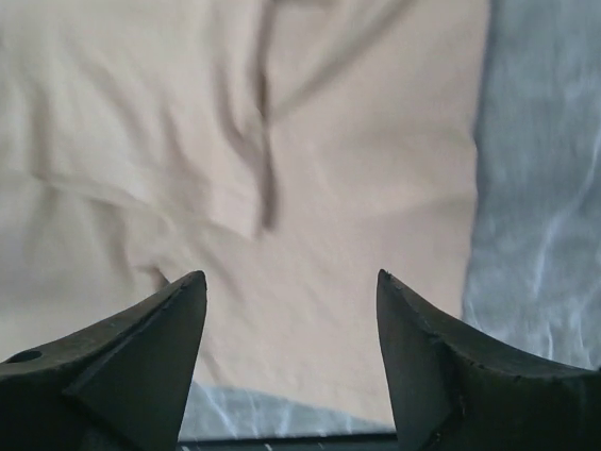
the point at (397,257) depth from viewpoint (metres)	0.234
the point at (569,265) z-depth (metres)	0.205
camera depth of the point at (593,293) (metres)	0.205
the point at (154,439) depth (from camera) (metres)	0.100
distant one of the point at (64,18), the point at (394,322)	point at (64,18)
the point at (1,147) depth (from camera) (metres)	0.311
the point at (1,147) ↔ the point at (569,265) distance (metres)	0.381
